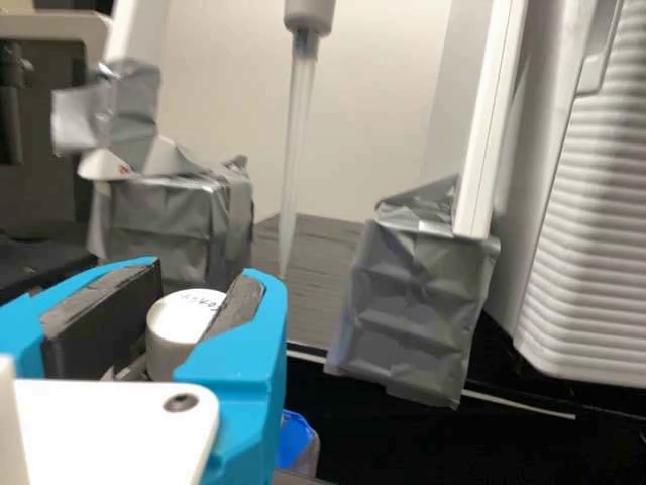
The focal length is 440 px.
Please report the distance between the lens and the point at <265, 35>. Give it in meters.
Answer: About 0.911 m.
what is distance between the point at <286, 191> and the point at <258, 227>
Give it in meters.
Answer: It's about 0.423 m.
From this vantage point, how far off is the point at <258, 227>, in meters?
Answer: I'd say 0.716 m.
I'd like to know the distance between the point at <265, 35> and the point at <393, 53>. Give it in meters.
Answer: ~0.265 m
